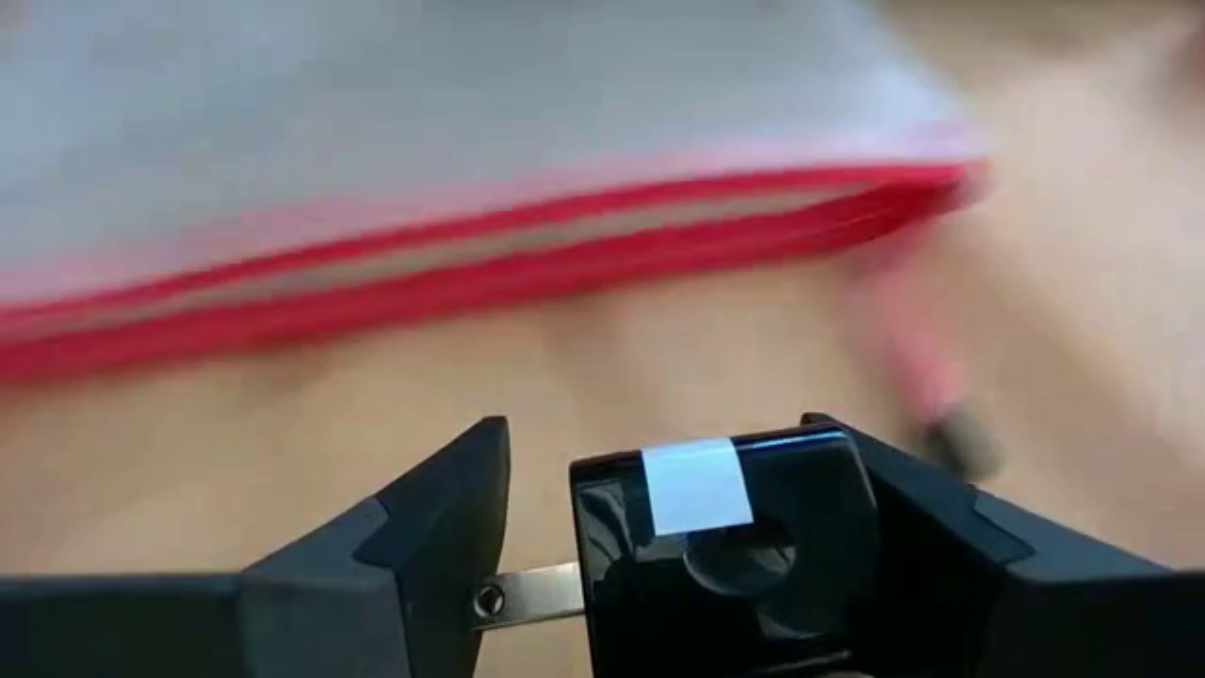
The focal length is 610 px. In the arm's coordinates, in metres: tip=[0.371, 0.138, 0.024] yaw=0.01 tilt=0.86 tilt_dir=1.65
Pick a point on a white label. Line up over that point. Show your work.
White label: pixel (697, 488)
Spot straight below the gripper: (661, 500)
Error right in the image ≈ 0.004 m
Error up in the image ≈ -0.017 m
Image right, in the arm's axes = (cos(yaw), sin(yaw)) = (cos(0.01), sin(0.01)) = (1.000, 0.010)
Image up, in the arm's axes = (-sin(yaw), cos(yaw)) = (-0.010, 1.000)
Move = error right * image right + error up * image up = 0.004 * (1.000, 0.010) + (-0.017) * (-0.010, 1.000) = (0.004, -0.017) m
New position = tip + move = (0.371, 0.138) + (0.004, -0.017) = (0.375, 0.121) m
Distance to move = sqrt(0.004^2 + (-0.017)^2) = 0.017 m
Lined up to begin with (within 0.02 m)? 0.017 < 0.02, so yes
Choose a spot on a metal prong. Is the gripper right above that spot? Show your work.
Metal prong: pixel (533, 594)
Spot straight below the gripper: (661, 500)
Error right in the image ≈ -0.018 m
Error up in the image ≈ -0.027 m
Image right, in the arm's axes = (cos(yaw), sin(yaw)) = (cos(0.01), sin(0.01)) = (1.000, 0.010)
Image up, in the arm's axes = (-sin(yaw), cos(yaw)) = (-0.010, 1.000)
Move = error right * image right + error up * image up = -0.018 * (1.000, 0.010) + (-0.027) * (-0.010, 1.000) = (-0.018, -0.027) m
New position = tip + move = (0.371, 0.138) + (-0.018, -0.027) = (0.353, 0.111) m
Distance to move = sqrt((-0.018)^2 + (-0.027)^2) = 0.032 m
Lined up (within 0.02 m)? 0.032 >= 0.02, so no
